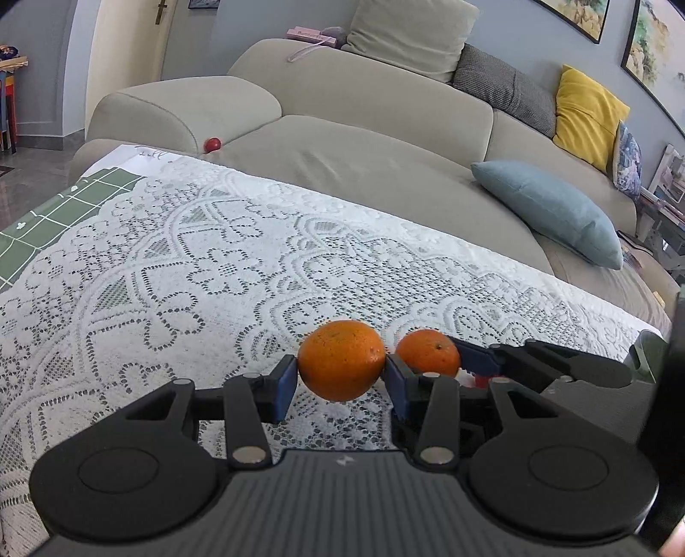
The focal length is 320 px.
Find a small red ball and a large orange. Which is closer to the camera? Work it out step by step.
Small red ball: pixel (212, 144), depth ≈ 54.1 cm
Large orange: pixel (341, 358), depth ≈ 14.1 cm
Depths: 14.1 < 54.1
Closer: large orange
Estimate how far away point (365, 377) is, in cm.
14.2
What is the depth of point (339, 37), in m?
0.960
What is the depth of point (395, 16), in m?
0.861
